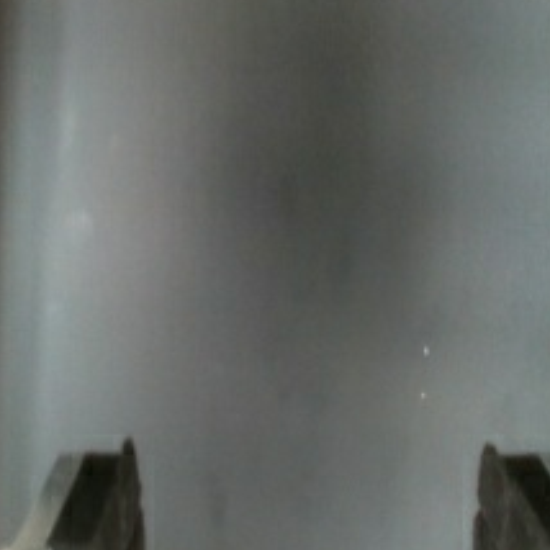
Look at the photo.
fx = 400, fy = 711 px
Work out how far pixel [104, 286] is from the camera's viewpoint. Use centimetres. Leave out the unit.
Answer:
13.9
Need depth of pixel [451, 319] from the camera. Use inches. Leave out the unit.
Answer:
5.2
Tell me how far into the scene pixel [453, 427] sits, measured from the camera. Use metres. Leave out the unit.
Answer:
0.137
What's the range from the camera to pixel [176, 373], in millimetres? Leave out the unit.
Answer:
142
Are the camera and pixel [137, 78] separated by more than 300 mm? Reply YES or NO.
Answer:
NO
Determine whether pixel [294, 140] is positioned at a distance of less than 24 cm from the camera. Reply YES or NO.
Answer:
YES
